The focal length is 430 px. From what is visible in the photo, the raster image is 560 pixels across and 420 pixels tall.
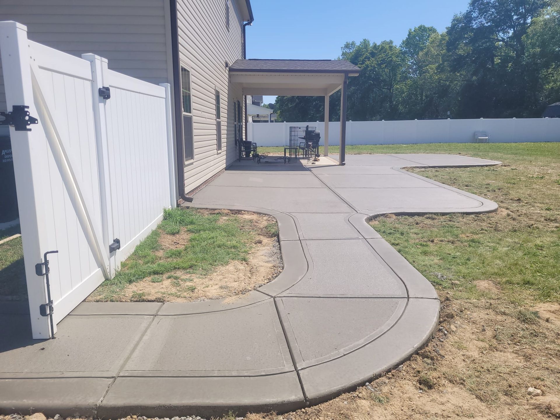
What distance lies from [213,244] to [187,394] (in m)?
3.14

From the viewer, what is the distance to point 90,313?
3760 millimetres

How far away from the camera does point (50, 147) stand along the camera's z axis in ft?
11.1

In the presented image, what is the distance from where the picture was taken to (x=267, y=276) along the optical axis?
4793 mm

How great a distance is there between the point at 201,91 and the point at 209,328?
7.72 meters

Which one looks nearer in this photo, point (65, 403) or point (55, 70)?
point (65, 403)

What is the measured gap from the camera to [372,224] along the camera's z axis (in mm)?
7160

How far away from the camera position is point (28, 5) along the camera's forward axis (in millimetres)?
8062

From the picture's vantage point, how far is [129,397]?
2674 millimetres

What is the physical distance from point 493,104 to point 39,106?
4775 centimetres

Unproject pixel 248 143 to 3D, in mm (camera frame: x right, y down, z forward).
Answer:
(-1391, -2903, 19000)

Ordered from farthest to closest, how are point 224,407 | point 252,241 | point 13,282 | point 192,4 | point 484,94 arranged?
point 484,94, point 192,4, point 252,241, point 13,282, point 224,407

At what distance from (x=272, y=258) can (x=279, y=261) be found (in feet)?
0.48

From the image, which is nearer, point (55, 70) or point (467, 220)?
point (55, 70)

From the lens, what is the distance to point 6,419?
2562 millimetres

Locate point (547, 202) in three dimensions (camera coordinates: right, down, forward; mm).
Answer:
(5402, -144, 8727)

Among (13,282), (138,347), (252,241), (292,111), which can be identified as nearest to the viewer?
(138,347)

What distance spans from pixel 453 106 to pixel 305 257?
46.8 metres

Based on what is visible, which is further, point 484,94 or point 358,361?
point 484,94

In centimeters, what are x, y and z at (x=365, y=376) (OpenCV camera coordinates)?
(57, 112, 290)

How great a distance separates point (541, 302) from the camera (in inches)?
159

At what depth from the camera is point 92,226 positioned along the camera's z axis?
410cm

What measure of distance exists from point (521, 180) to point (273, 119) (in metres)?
52.0
